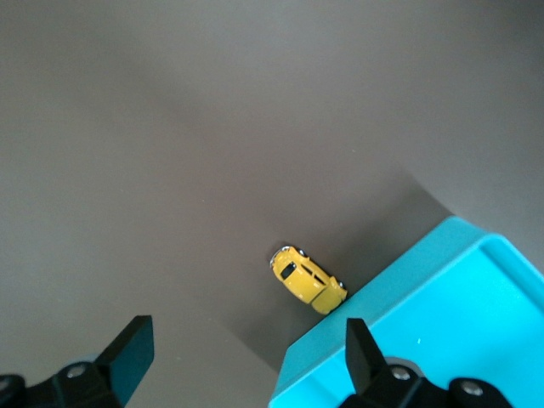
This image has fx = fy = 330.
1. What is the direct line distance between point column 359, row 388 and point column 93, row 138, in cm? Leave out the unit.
45.2
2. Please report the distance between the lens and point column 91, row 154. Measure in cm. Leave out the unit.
44.7
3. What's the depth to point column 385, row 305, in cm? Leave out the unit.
35.8
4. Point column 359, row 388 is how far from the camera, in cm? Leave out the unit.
12.0
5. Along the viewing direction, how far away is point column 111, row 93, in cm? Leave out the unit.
42.3
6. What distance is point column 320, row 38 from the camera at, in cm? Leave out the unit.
37.4
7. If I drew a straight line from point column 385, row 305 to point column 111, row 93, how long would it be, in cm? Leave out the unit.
42.3
